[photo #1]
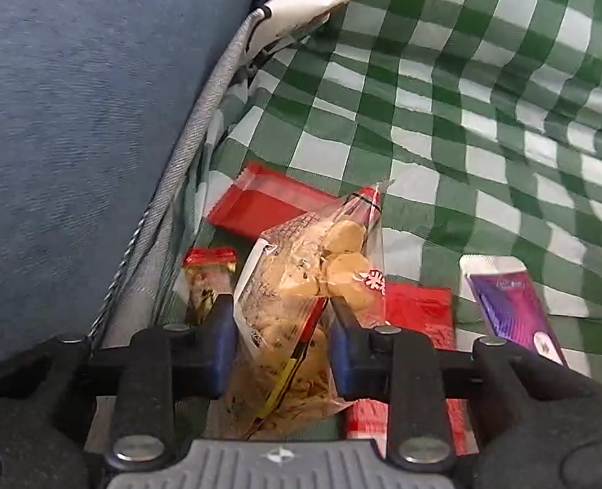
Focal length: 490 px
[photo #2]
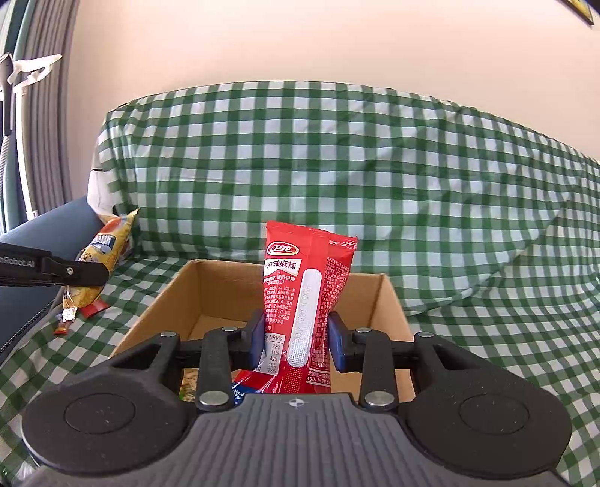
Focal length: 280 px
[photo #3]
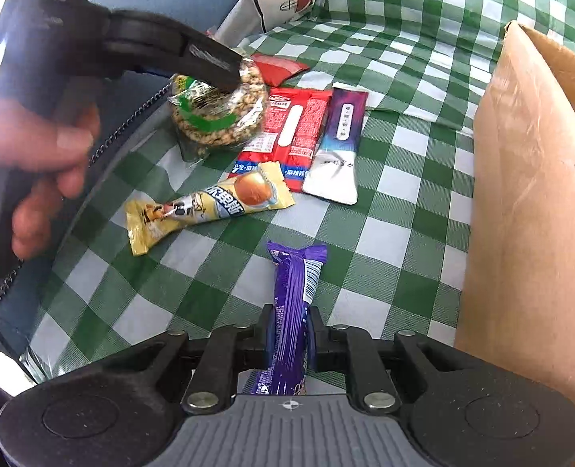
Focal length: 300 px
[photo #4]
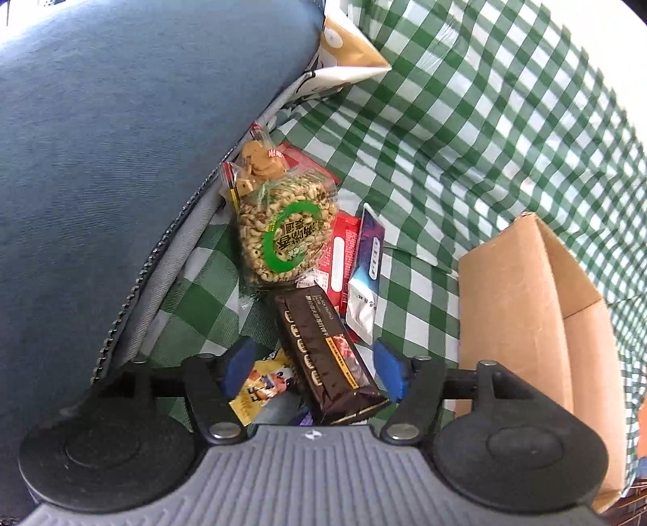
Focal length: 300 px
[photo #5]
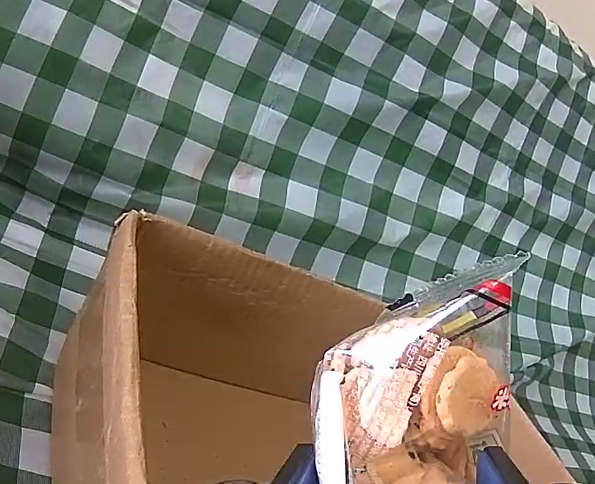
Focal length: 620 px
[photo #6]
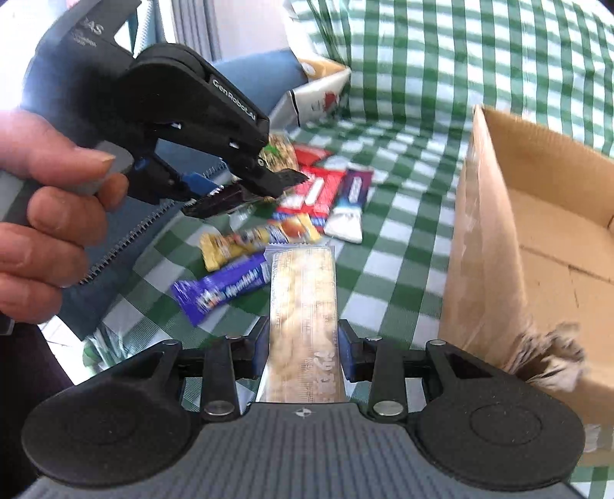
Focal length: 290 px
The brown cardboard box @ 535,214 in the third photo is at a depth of 10 centimetres.
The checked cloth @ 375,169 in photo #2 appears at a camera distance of 57 centimetres.
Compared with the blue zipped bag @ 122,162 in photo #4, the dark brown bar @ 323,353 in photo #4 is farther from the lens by 9 centimetres.
